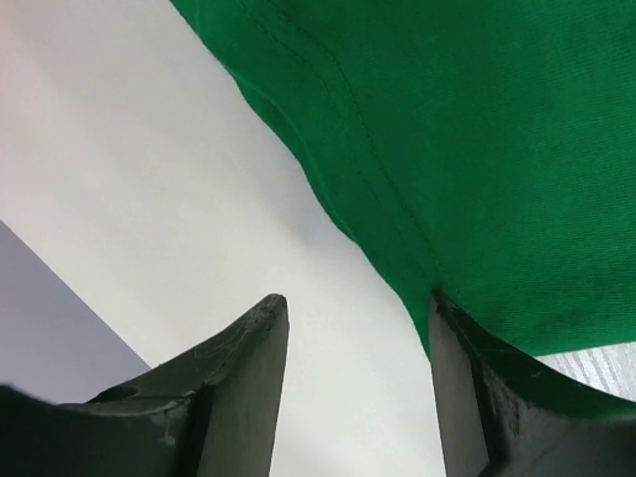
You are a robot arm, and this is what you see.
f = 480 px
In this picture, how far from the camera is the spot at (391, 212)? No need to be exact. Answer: 0.13 metres.
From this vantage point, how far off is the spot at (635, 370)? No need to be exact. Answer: 0.14 metres.
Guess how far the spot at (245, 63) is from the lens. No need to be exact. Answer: 0.12 metres.
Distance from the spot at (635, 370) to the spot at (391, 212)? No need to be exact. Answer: 0.09 metres.
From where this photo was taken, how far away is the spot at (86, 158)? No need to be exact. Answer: 0.19 metres.
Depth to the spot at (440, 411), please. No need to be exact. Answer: 0.12 metres.
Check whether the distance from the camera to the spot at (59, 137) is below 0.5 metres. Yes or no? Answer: Yes.
